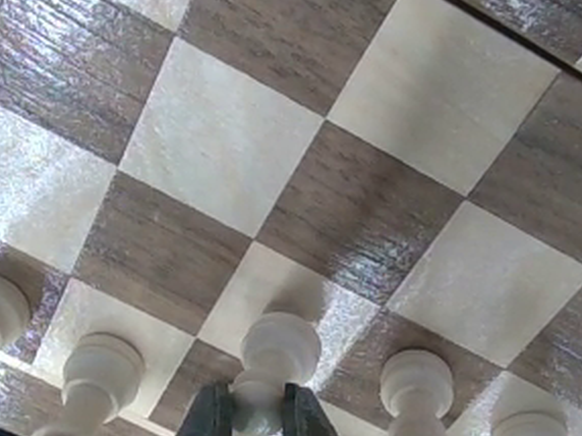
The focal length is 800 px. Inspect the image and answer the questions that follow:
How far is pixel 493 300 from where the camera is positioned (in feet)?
0.533

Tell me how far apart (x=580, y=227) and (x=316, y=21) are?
6.3cm

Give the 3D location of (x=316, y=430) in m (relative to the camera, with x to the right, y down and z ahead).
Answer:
(0.004, 0.032, 0.116)

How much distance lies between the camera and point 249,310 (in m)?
0.171

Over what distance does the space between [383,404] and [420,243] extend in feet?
0.141

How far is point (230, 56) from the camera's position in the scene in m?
0.145

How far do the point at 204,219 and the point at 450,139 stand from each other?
51mm

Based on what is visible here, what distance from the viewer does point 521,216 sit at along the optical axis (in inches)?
6.02

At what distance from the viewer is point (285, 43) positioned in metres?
0.143

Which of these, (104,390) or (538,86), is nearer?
(538,86)

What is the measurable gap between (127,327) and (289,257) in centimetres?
4.2

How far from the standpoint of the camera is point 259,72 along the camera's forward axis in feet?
0.478

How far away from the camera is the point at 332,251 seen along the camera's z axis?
16.2 centimetres

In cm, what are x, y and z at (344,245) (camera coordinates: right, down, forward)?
(1.1, 0.6, 16.1)

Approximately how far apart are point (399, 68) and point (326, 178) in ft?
0.081

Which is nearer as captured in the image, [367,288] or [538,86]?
[538,86]

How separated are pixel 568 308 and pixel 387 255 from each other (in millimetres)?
38

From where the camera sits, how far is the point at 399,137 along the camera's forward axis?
0.148 metres

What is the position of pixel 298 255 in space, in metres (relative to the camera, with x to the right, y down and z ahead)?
(0.001, 0.008, 0.163)

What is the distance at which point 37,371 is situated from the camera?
0.614 ft

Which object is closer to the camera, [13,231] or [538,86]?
[538,86]
